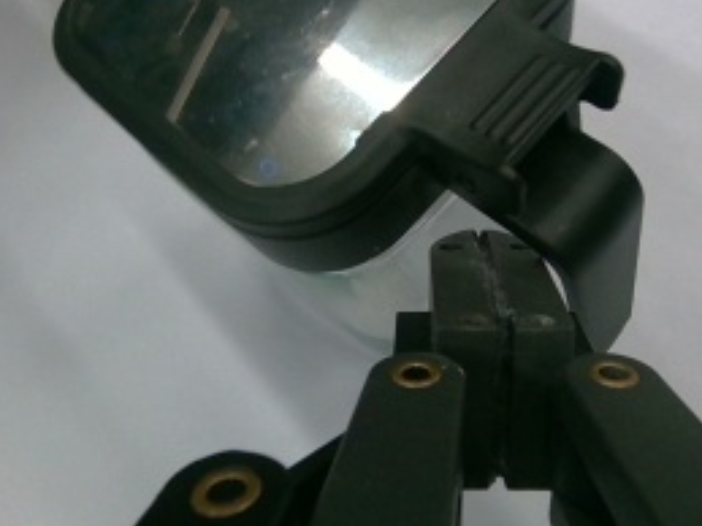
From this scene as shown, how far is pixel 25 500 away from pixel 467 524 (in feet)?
0.404

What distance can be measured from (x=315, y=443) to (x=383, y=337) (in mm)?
32

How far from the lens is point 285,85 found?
0.300 ft

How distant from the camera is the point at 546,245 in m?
0.081

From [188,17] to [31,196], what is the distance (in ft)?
0.478

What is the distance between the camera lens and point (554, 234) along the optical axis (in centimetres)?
8.8

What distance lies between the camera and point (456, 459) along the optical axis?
56 millimetres

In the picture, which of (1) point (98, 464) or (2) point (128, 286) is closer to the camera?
(1) point (98, 464)

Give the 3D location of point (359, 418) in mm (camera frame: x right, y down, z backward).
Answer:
(1, 16, -63)

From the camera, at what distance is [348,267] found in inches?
3.77

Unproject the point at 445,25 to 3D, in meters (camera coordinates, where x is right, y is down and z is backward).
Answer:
(0.014, -0.035, -0.086)

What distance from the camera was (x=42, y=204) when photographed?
8.61 inches

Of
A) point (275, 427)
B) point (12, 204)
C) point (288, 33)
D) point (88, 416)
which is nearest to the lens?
point (288, 33)

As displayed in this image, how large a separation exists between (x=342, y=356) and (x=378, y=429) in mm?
104

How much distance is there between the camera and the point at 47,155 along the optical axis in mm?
227

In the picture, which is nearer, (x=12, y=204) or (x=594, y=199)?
(x=594, y=199)

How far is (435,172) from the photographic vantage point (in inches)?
3.40

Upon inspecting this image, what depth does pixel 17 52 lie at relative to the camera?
0.834 feet

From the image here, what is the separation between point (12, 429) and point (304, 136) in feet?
0.499

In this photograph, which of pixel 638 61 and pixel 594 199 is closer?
pixel 594 199

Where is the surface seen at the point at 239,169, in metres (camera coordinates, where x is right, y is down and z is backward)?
(-0.016, -0.014, -0.088)

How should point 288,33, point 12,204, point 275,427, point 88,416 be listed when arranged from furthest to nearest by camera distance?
point 12,204
point 88,416
point 275,427
point 288,33

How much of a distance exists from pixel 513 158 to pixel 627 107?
0.113 m
